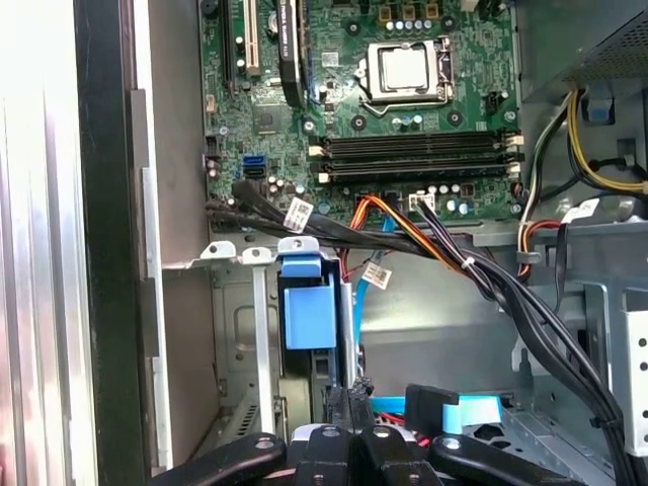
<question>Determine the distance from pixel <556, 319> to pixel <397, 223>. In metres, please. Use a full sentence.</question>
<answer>The distance from pixel <556, 319> to pixel <397, 223> is 0.110 metres.</answer>
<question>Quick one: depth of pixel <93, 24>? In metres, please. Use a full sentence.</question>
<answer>Looking through the camera, pixel <93, 24> is about 0.154 metres away.</answer>
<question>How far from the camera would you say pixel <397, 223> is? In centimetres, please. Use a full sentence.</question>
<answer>The range from the camera to pixel <397, 223> is 26.8 centimetres.</answer>
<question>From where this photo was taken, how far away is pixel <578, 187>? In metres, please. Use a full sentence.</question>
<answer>Looking through the camera, pixel <578, 187> is about 0.319 metres away.</answer>
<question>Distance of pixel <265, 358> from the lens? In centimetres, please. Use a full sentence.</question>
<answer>The estimated depth of pixel <265, 358> from the camera is 17.3 centimetres.</answer>
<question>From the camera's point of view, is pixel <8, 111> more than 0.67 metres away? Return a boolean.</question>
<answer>False</answer>
